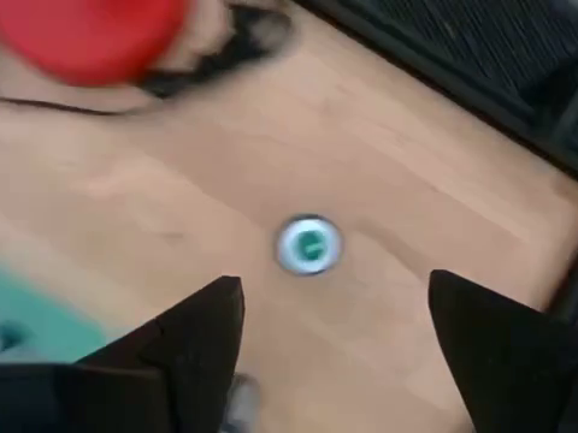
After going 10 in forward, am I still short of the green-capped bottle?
no
